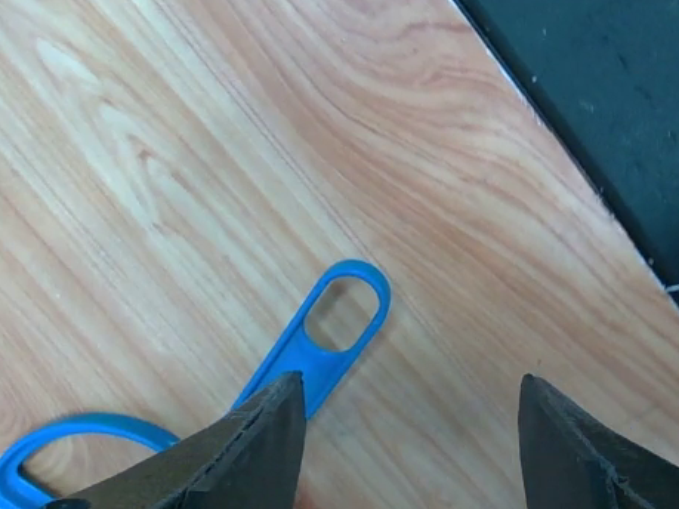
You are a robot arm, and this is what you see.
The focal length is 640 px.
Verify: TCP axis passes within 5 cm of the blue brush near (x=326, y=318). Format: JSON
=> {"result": true}
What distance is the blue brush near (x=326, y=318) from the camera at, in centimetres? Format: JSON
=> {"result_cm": 16.7}
